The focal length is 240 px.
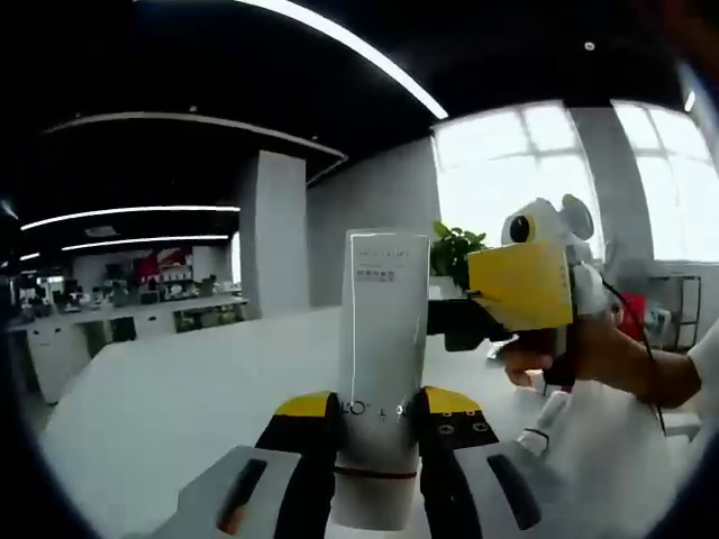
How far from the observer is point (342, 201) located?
11.509 ft

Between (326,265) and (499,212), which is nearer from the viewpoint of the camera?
(499,212)

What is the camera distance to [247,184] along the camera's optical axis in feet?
8.834

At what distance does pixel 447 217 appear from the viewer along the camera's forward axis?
2.406 metres

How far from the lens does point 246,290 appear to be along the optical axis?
9.014ft

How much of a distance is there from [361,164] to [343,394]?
356.3 cm

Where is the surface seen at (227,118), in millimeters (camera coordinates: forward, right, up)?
(1729, -1539, 1762)

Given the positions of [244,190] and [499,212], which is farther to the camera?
[244,190]

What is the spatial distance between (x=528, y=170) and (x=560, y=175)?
0.343 metres

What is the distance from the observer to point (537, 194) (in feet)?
5.773

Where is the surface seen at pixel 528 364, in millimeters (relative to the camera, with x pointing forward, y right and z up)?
(151, 125, -65)

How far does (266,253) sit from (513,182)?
2.815 metres

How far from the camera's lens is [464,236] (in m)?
1.016

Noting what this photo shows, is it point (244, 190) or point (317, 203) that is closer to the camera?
point (244, 190)

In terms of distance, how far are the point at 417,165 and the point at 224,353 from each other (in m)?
2.762

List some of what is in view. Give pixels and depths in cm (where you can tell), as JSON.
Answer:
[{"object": "white table", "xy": [169, 393]}, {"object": "tall white plastic squeeze tube", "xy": [383, 337], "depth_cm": 11.0}]

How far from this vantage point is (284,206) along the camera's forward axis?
2769 mm

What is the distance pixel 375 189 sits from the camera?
119.52 inches
